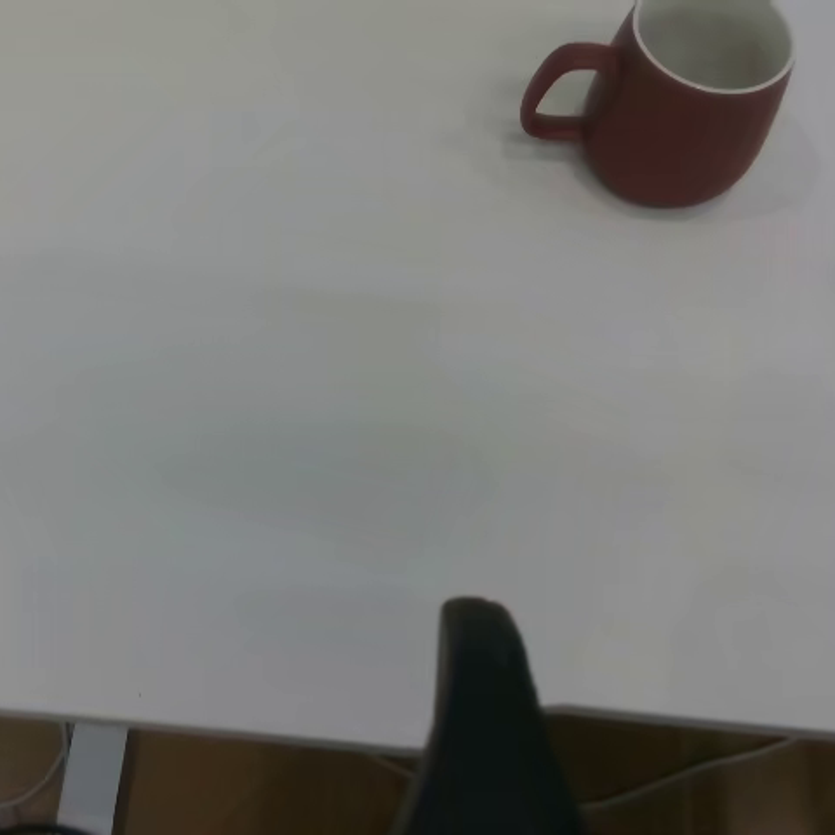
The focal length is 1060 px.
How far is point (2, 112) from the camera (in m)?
0.571
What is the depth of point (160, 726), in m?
0.444
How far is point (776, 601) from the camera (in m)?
0.470
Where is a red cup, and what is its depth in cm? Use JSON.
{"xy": [689, 98], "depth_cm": 48.6}
